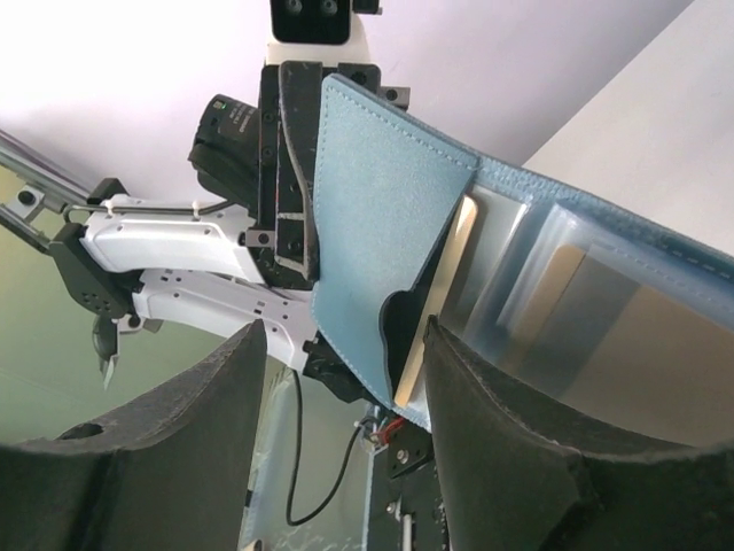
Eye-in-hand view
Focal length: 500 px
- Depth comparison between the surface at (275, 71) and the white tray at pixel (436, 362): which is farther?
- I can't answer that: there isn't a white tray in the photo.
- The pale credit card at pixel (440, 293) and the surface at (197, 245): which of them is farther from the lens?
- The surface at (197, 245)
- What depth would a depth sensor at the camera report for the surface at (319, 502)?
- 26.2 in
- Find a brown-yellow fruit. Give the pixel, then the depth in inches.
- I can't answer that: there isn't a brown-yellow fruit in the photo.
